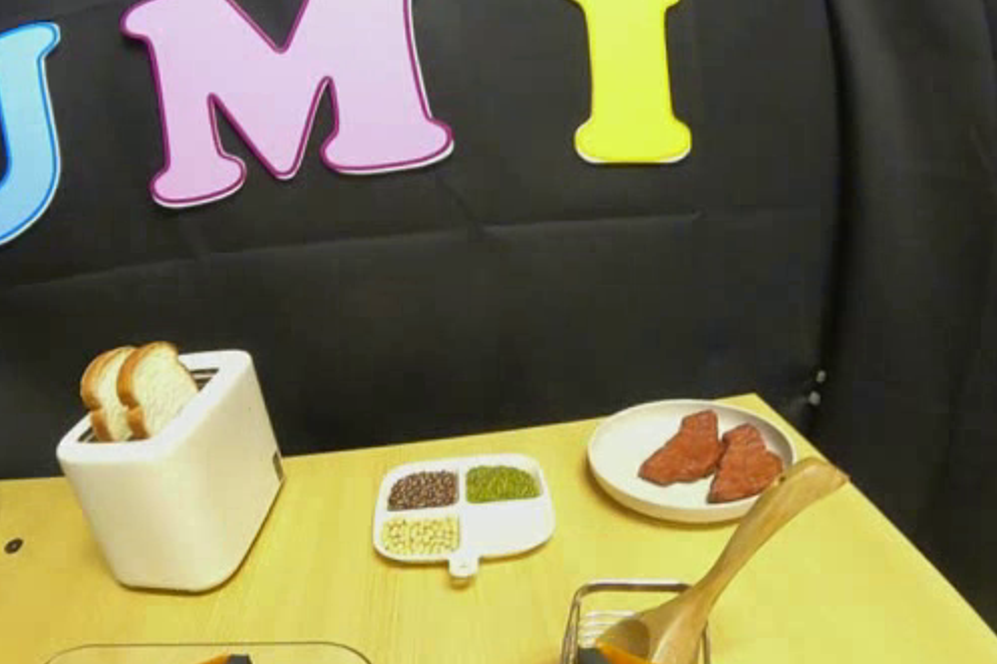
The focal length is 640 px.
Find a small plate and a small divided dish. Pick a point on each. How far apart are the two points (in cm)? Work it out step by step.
Small plate: at (638, 428), depth ≈ 62.6 cm
Small divided dish: at (434, 528), depth ≈ 53.2 cm
Offset in the image plane ≈ 23.0 cm
Depth offset = 62.6 − 53.2 = 9.4 cm
Distance = √(offset in the image plane² + depth offset²) = √(23.0² + 9.4²) = 24.8 cm
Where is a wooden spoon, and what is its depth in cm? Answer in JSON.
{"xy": [656, 632], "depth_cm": 27.6}
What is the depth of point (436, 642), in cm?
41.3
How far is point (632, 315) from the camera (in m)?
0.788
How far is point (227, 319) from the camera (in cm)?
73.5
